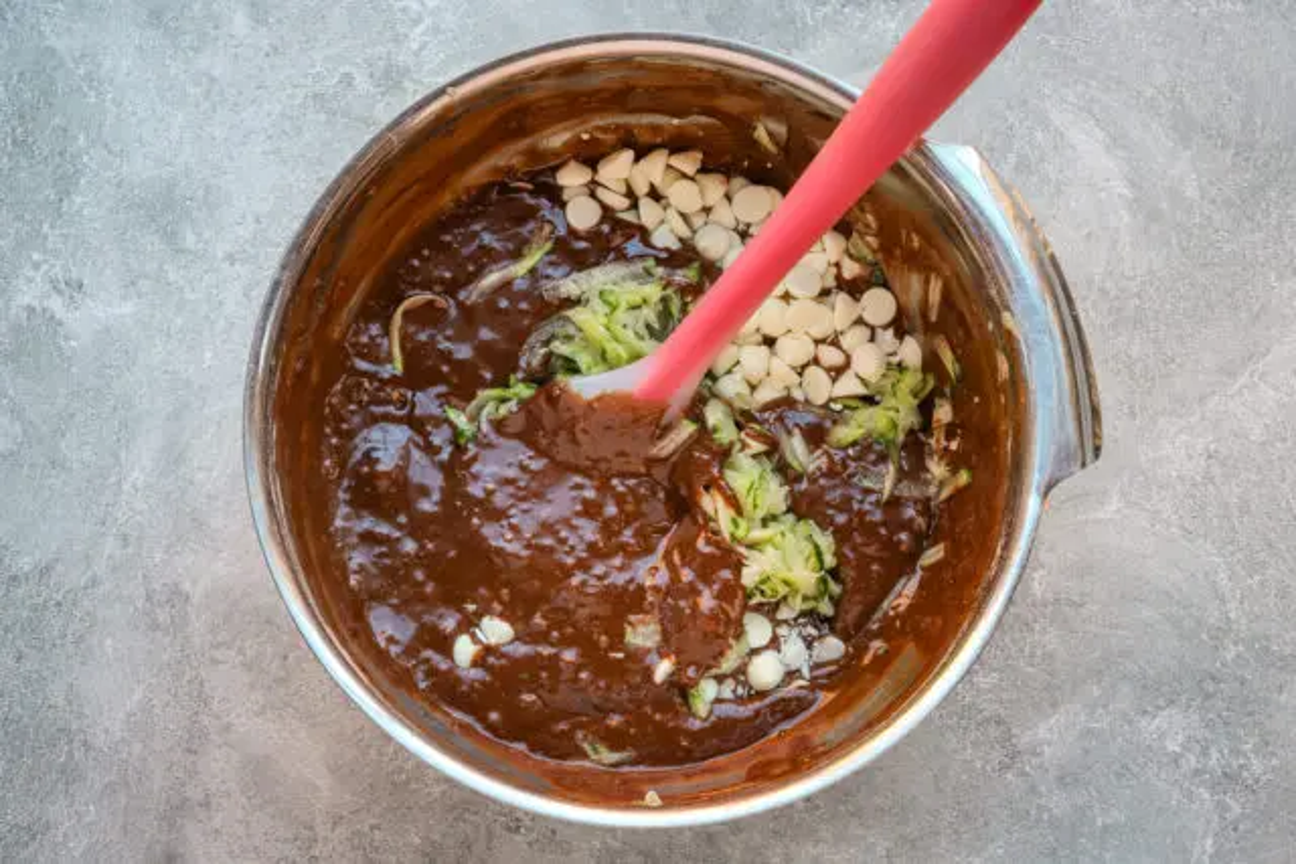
The object referred to as the green shredded vegetable located at (774,539) is roughly 2.3 in long.
The object referred to as the bowl handle located at (1037,316) is roughly 3.9 in long.
The true width of the stainless steel bowl located at (677,114) is 9.4 in.
